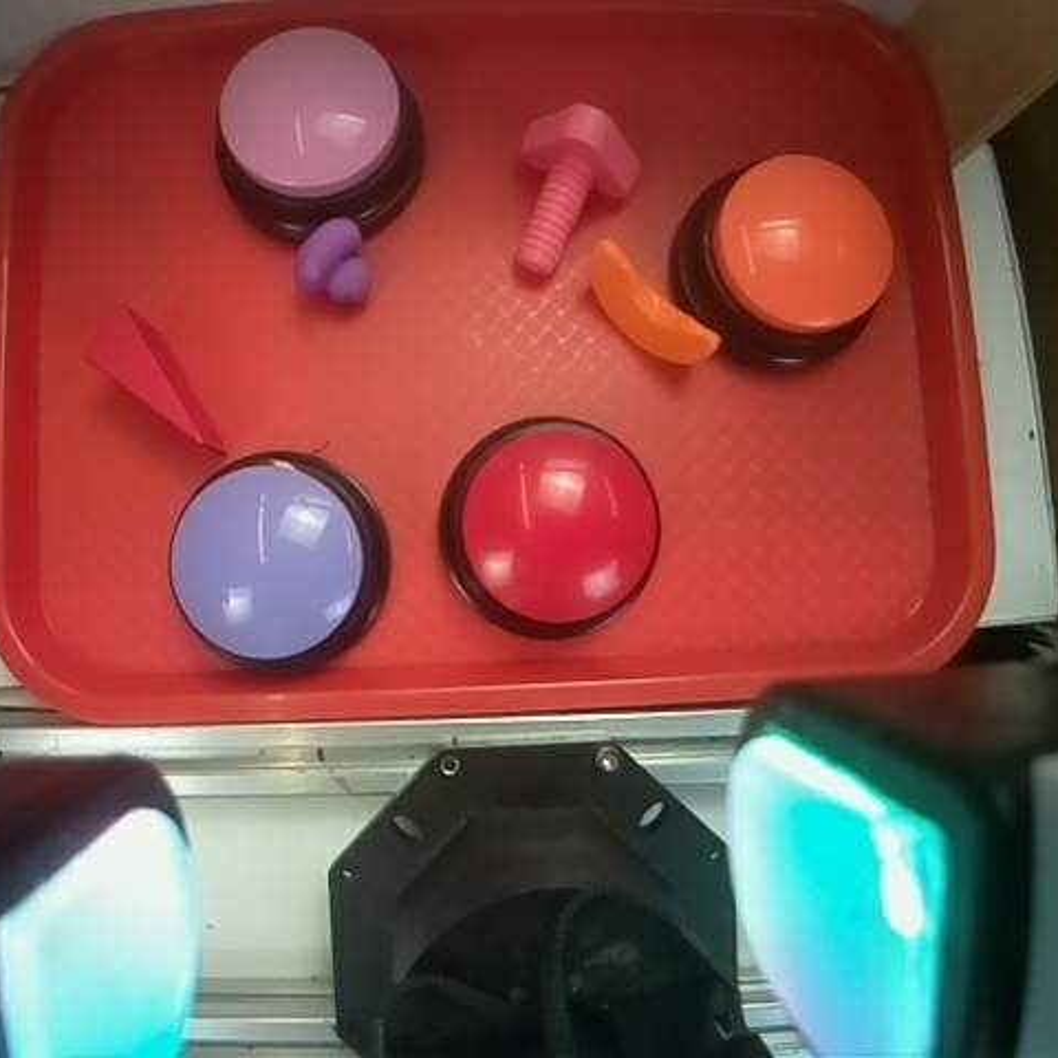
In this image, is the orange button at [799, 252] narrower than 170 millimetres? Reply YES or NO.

YES

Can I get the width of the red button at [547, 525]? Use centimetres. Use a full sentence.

In reality, the red button at [547, 525] is 8 centimetres wide.

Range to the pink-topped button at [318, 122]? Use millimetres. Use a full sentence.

In this image, the depth of the pink-topped button at [318, 122] is roughly 276 millimetres.

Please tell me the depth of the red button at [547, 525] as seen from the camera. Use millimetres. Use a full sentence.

The distance between the lens and the red button at [547, 525] is 271 millimetres.

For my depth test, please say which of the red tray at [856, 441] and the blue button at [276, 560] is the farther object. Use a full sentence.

Of the red tray at [856, 441] and the blue button at [276, 560], the more distant from the viewpoint is the red tray.

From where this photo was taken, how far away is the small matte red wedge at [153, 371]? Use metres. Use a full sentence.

Relative to the camera, the small matte red wedge at [153, 371] sits at a depth of 0.27 metres.

